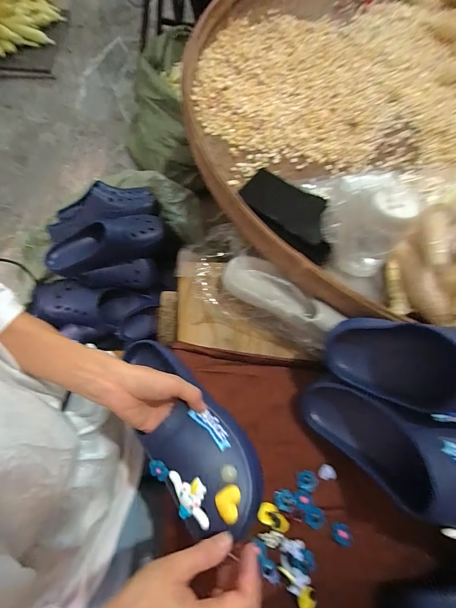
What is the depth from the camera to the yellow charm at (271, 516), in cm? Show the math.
Edge pixels: (260, 504), (285, 534)
Actual size parallel to the image plane ~ 5.0 cm
Apparent size = sqrt((285 - 260)**2 + (534 - 504)**2) = 39 px
Focal length ~ 310 px
Depth = focal length * actual size / apparent size = 310 * 5.0 / 39 = 39.7 cm
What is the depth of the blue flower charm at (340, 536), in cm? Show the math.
Edge pixels: (342, 523), (342, 547)
Actual size parallel to the image plane ~ 3.1 cm
Apparent size = 547 - 523 = 24 px
Depth = focal length * actual size / apparent size = 310 * 3.1 / 24 = 40.0 cm
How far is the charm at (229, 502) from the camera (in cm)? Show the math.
Edge pixels: (232, 484), (227, 525)
Actual size parallel to the image plane ~ 4.5 cm
Apparent size = sqrt((232 - 227)**2 + (525 - 484)**2) = 41 px
Depth = focal length * actual size / apparent size = 310 * 4.5 / 41 = 34.0 cm
